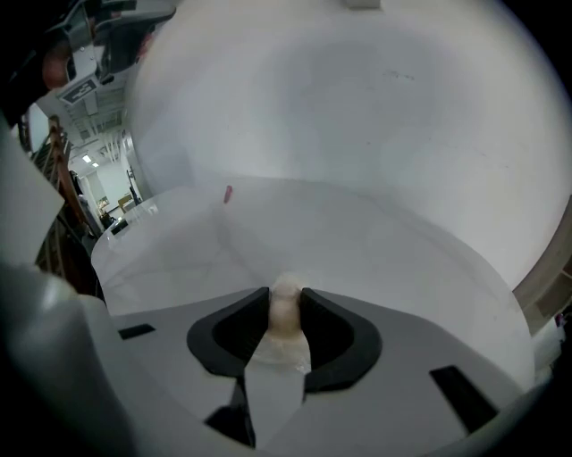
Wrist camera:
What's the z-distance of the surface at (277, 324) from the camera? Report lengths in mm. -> ~91 millimeters.
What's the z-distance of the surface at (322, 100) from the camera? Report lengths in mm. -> ~284 millimeters.
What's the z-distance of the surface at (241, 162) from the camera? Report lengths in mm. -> ~538 millimeters.
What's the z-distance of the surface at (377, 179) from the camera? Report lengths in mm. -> ~338 millimeters.
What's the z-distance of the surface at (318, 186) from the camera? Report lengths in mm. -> ~429 millimeters.
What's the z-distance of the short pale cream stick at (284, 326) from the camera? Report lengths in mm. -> ~91 millimeters.
